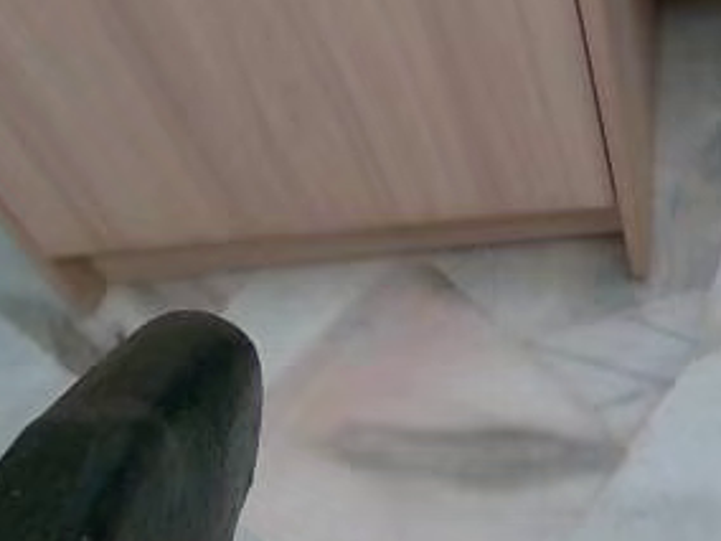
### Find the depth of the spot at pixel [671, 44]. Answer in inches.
I'd say 43.4 in.

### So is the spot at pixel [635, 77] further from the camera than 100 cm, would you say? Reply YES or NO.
NO

